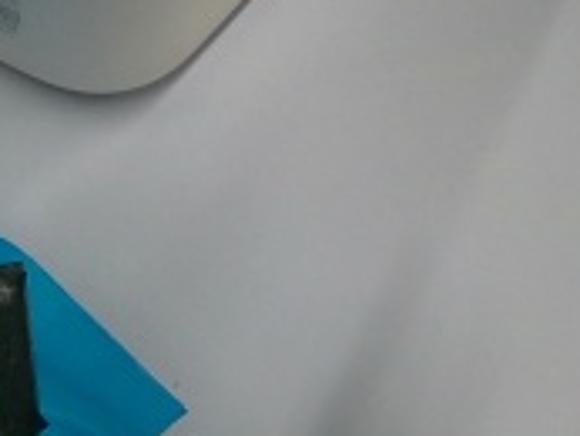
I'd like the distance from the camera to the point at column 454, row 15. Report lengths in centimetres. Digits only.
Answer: 25.4
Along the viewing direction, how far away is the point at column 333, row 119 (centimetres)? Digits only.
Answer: 22.1
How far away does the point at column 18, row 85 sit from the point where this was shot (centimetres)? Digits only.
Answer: 20.9
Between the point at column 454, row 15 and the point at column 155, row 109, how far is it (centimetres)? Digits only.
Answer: 11.0
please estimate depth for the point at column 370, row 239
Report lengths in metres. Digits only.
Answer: 0.201
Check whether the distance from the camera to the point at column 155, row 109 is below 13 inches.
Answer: yes
